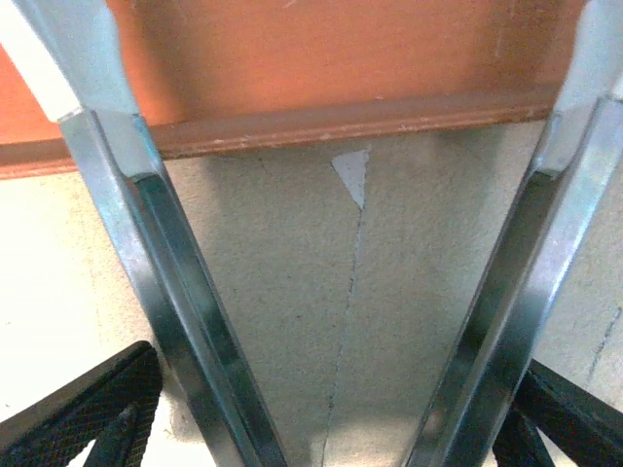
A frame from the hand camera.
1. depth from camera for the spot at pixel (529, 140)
9.1 cm
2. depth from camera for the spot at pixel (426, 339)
9.5 cm
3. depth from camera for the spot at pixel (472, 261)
9.3 cm
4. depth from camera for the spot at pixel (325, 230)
9.4 cm
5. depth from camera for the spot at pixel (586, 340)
9.4 cm
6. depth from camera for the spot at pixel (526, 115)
7.8 cm
